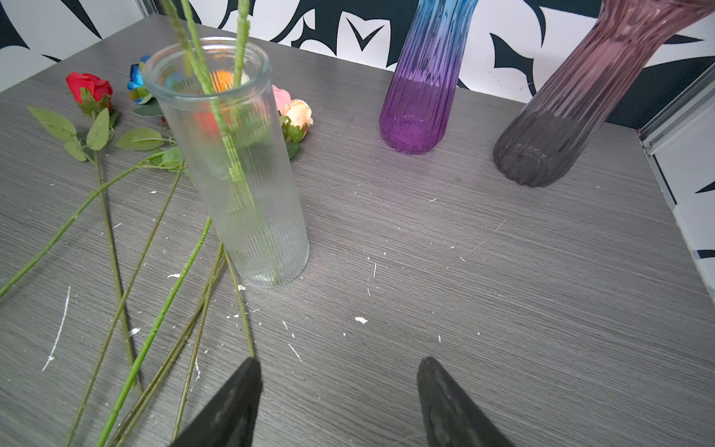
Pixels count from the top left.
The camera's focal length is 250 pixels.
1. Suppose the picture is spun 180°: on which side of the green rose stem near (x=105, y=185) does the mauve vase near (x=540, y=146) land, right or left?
Left
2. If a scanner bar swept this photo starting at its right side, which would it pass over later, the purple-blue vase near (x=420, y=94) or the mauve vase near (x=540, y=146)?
The purple-blue vase
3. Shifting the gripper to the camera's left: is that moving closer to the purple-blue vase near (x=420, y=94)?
No
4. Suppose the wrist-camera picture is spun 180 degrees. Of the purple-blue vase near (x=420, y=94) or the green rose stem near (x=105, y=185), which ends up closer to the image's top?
The green rose stem
